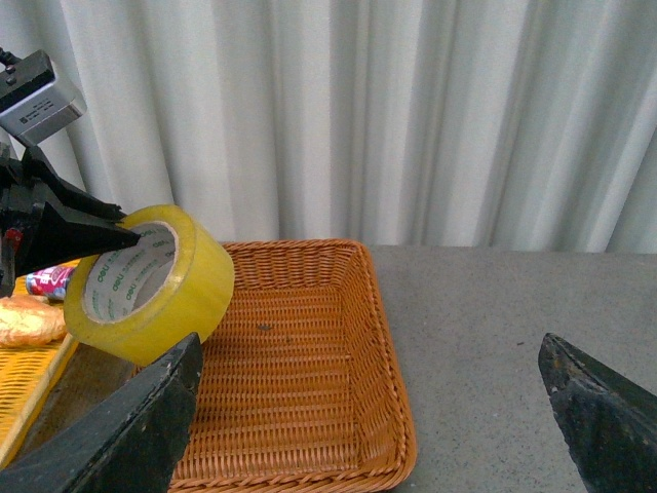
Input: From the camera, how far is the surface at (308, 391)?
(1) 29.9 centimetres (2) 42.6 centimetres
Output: 2
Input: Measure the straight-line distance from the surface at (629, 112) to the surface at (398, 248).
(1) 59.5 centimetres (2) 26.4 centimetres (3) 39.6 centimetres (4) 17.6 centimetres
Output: 3
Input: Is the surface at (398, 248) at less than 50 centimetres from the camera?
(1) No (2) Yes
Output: 1
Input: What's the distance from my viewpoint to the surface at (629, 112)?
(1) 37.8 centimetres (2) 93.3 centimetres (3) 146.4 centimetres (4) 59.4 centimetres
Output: 4
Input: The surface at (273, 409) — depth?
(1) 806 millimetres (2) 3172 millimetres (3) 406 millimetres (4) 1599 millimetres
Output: 3
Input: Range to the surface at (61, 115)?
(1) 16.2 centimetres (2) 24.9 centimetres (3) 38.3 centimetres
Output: 2
